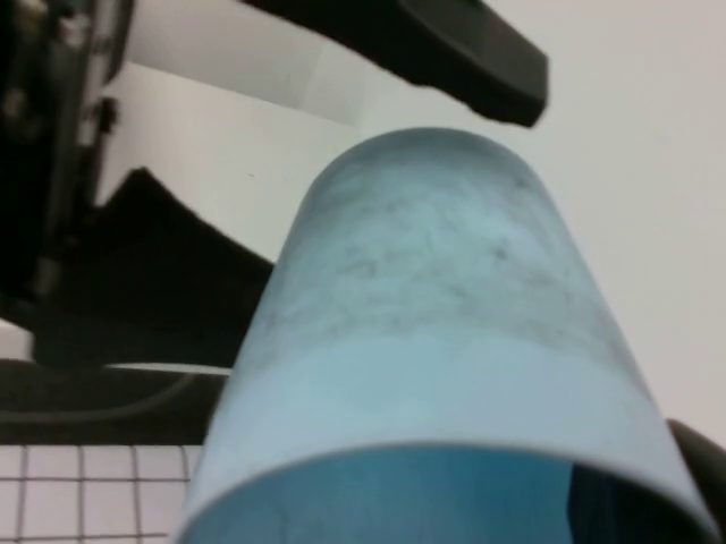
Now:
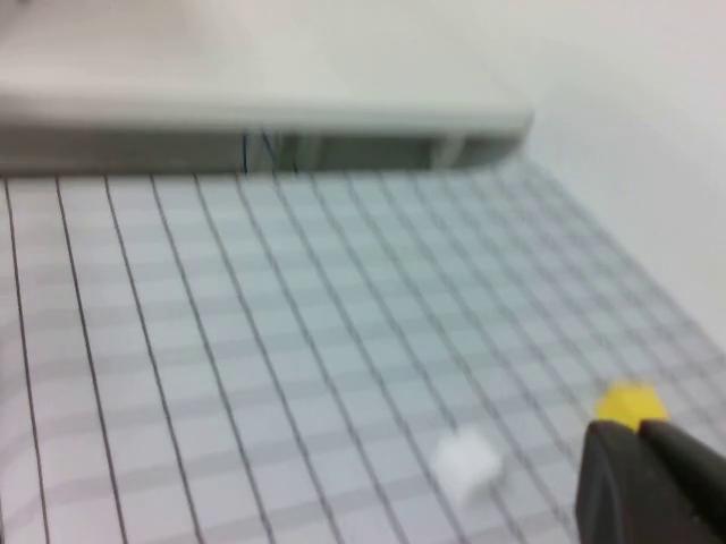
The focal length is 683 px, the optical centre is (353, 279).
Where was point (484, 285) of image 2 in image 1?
out of view
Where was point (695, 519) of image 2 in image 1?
on the gripper
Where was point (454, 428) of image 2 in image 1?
out of view
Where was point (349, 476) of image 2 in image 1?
out of view
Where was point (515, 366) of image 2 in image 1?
out of view
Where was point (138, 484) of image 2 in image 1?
out of view
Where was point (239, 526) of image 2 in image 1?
out of view
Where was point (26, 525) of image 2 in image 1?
out of view
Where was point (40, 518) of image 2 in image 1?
out of view
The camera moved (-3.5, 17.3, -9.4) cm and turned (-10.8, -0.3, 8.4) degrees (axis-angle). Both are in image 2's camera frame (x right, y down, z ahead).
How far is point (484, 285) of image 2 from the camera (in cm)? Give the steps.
Same point in image 1: out of view, so can't triangulate
Depth ≈ 60.8 cm
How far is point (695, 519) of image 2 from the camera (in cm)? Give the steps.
Same point in image 1: it moves with the camera, so can't triangulate
Depth ≈ 8.3 cm
